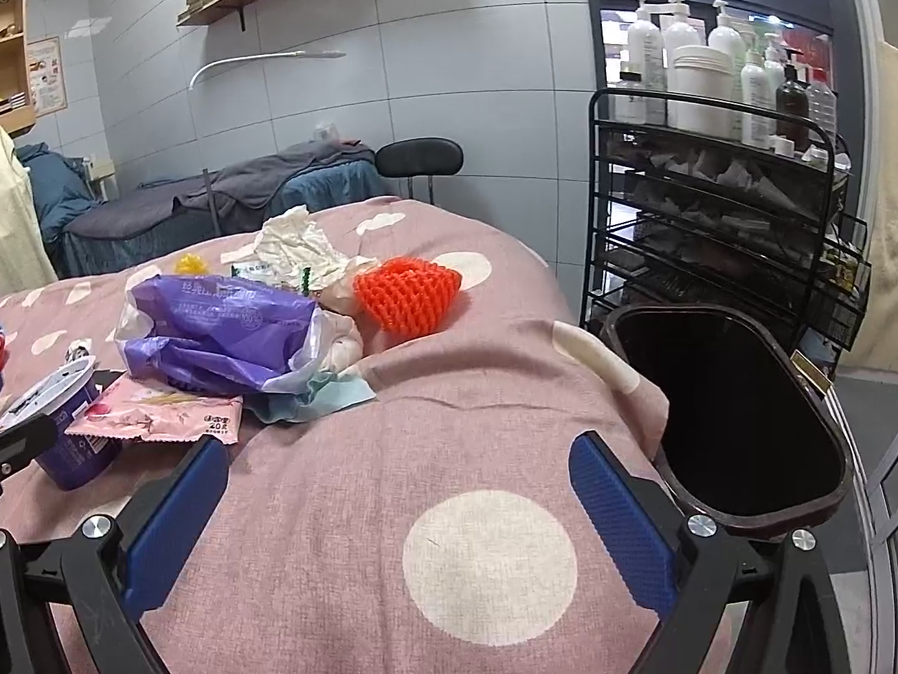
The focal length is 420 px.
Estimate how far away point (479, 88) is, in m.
1.22
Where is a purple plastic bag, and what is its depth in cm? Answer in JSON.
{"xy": [220, 336], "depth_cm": 26.1}
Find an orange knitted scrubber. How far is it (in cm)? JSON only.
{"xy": [408, 296], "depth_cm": 31.4}
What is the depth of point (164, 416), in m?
0.20
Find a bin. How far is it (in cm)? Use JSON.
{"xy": [717, 379], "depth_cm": 40.4}
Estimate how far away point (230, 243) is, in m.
0.61
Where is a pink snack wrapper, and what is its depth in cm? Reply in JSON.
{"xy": [133, 408], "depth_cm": 20.7}
